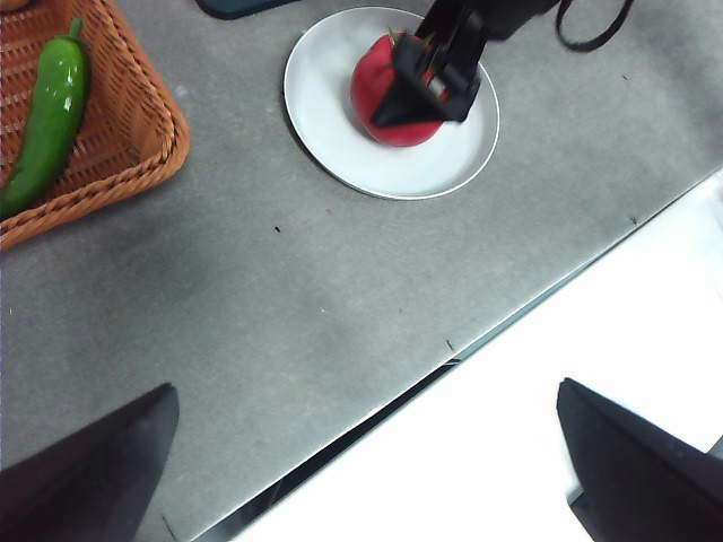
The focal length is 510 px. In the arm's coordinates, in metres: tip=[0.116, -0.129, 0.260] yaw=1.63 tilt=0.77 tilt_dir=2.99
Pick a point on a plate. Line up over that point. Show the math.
Plate: pixel (340, 148)
Where the gripper would land: (299, 453)
Offset right in the picture ~ 0.020 m
Offset up in the picture ~ 0.235 m
Picture right, in the arm's axes = (cos(yaw), sin(yaw)) = (cos(1.63), sin(1.63)) = (-0.059, 0.998)
Picture up, in the arm's axes = (-sin(yaw), cos(yaw)) = (-0.998, -0.059)
Move = offset right * picture right + offset up * picture up = 0.020 * (-0.059, 0.998) + 0.235 * (-0.998, -0.059) = (-0.236, 0.006) m
Target = tip + move = (0.116, -0.129) + (-0.236, 0.006) = (-0.120, -0.123) m
Distance to move = sqrt((-0.236)**2 + 0.006**2) = 0.236 m
Already lined up (within 0.02 m)? 0.236 >= 0.02, so no
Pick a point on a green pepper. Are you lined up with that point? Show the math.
Green pepper: pixel (51, 107)
Where the gripper would land: (299, 453)
Offset right in the picture ~ -0.177 m
Offset up in the picture ~ 0.211 m
Picture right, in the arm's axes = (cos(yaw), sin(yaw)) = (cos(1.63), sin(1.63)) = (-0.059, 0.998)
Picture up, in the arm's axes = (-sin(yaw), cos(yaw)) = (-0.998, -0.059)
Move = offset right * picture right + offset up * picture up = -0.177 * (-0.059, 0.998) + 0.211 * (-0.998, -0.059) = (-0.200, -0.189) m
Target = tip + move = (0.116, -0.129) + (-0.200, -0.189) = (-0.084, -0.318) m
Distance to move = sqrt((-0.200)**2 + (-0.189)**2) = 0.275 m
Lined up (within 0.02 m)? 0.275 >= 0.02, so no
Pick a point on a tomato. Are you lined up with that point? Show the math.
Tomato: pixel (371, 88)
Where the gripper would land: (299, 453)
Offset right in the picture ~ 0.036 m
Offset up in the picture ~ 0.260 m
Picture right, in the arm's axes = (cos(yaw), sin(yaw)) = (cos(1.63), sin(1.63)) = (-0.059, 0.998)
Picture up, in the arm's axes = (-sin(yaw), cos(yaw)) = (-0.998, -0.059)
Move = offset right * picture right + offset up * picture up = 0.036 * (-0.059, 0.998) + 0.260 * (-0.998, -0.059) = (-0.262, 0.021) m
Target = tip + move = (0.116, -0.129) + (-0.262, 0.021) = (-0.146, -0.108) m
Distance to move = sqrt((-0.262)**2 + 0.021**2) = 0.263 m
Lined up (within 0.02 m)? 0.263 >= 0.02, so no
